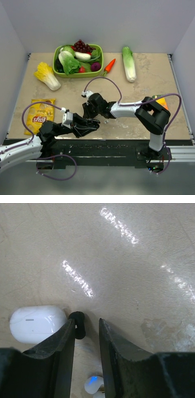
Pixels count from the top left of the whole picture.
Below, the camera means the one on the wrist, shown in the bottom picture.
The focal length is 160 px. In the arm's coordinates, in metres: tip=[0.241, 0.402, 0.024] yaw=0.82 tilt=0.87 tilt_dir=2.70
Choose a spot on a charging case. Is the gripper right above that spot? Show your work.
Charging case: at (36, 324)
Going straight down, the gripper lands at: (90, 320)
Error right in the picture ≈ -0.047 m
Error up in the picture ≈ -0.003 m
Picture right, in the arm's axes = (cos(yaw), sin(yaw)) = (cos(0.82), sin(0.82)) = (0.682, 0.731)
Picture up, in the arm's axes = (-sin(yaw), cos(yaw)) = (-0.731, 0.682)
Move = error right * picture right + error up * picture up = -0.047 * (0.682, 0.731) + (-0.003) * (-0.731, 0.682) = (-0.030, -0.036) m
Target = tip + move = (0.241, 0.402) + (-0.030, -0.036) = (0.211, 0.366) m
Length of the move = sqrt((-0.030)^2 + (-0.036)^2) = 0.047 m
Lined up (within 0.02 m)? 0.047 >= 0.02, so no
